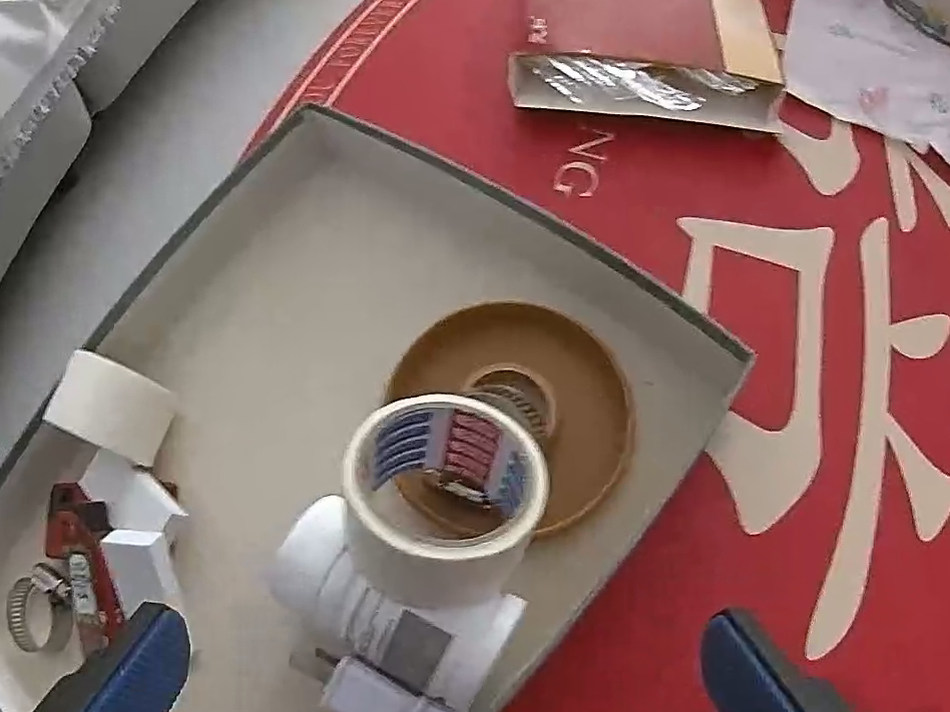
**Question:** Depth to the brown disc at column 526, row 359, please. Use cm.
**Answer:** roughly 20.7 centimetres

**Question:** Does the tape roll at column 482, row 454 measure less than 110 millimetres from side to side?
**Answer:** yes

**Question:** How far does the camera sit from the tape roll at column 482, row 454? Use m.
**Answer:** roughly 0.181 metres

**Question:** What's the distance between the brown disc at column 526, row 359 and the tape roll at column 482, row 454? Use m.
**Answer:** roughly 0.044 metres

